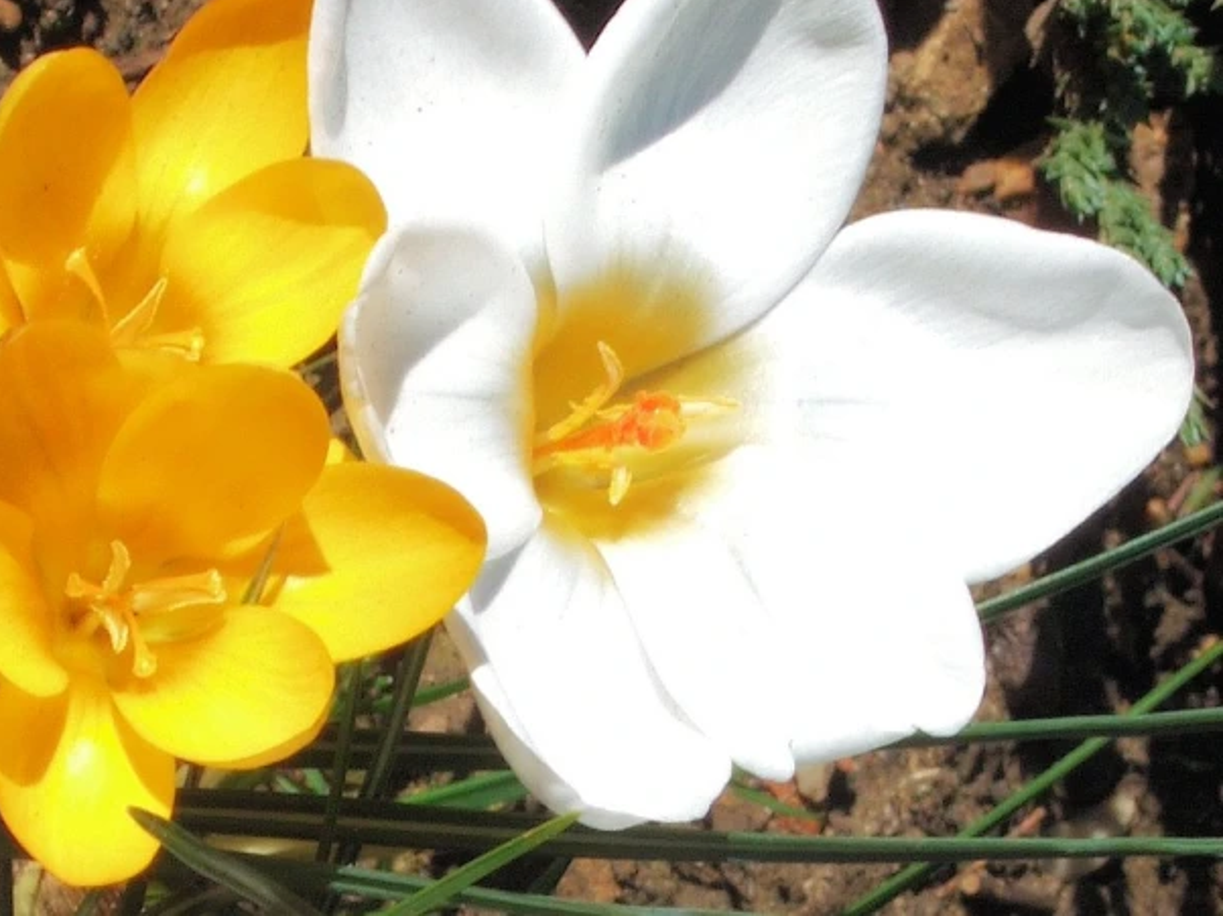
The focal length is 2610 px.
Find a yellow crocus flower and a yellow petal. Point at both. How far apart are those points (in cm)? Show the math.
Yellow crocus flower: pixel (165, 577), depth ≈ 23.2 cm
Yellow petal: pixel (59, 169), depth ≈ 22.9 cm
Gap in the image plane ≈ 3.7 cm
Depth gap = 23.2 − 22.9 = 0.3 cm
Straight-line distance = √(gap in the image plane² + depth gap²) = √(3.7² + 0.3²) = 3.7 cm
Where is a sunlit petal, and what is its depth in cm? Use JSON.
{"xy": [728, 124], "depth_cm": 25.1}
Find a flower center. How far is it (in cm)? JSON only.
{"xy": [620, 431], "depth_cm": 24.9}
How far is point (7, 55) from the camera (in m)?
0.33
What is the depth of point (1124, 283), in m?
0.25
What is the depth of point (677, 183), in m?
0.25
